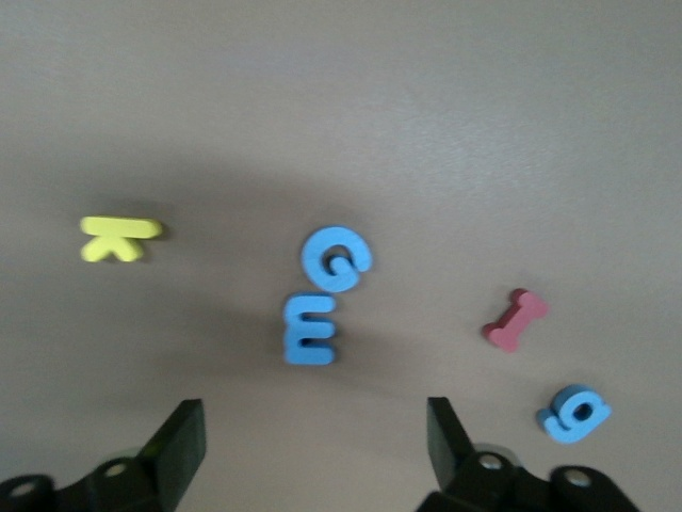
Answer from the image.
[request] Find the true width of the blue letter near <339, 277>.
[reply] Looks like 3.2 cm.
